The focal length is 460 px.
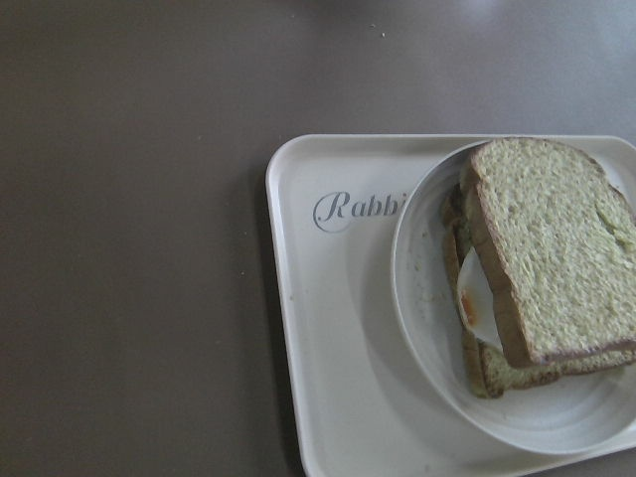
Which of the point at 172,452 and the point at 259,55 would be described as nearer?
the point at 172,452

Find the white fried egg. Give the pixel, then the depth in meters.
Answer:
(476,299), 0.295 meters

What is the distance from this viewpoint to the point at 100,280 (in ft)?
0.935

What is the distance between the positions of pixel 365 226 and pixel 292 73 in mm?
144

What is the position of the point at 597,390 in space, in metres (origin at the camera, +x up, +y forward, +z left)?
(-0.104, 0.320, -0.194)

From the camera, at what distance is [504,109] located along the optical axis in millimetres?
419

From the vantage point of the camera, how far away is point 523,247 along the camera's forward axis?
289mm

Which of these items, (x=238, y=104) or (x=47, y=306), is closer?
(x=47, y=306)

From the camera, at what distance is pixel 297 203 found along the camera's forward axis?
33.0 cm

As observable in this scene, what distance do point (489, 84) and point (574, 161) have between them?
0.441ft

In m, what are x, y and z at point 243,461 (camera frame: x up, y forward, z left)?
(-0.129, 0.269, 0.043)

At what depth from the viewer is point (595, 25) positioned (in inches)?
18.62

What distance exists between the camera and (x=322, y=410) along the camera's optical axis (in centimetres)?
28.8

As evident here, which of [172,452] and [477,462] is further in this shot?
[477,462]

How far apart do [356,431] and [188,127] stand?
236mm

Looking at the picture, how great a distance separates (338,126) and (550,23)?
0.269 metres

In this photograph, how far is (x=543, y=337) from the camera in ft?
0.889

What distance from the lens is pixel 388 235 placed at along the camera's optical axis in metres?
0.334
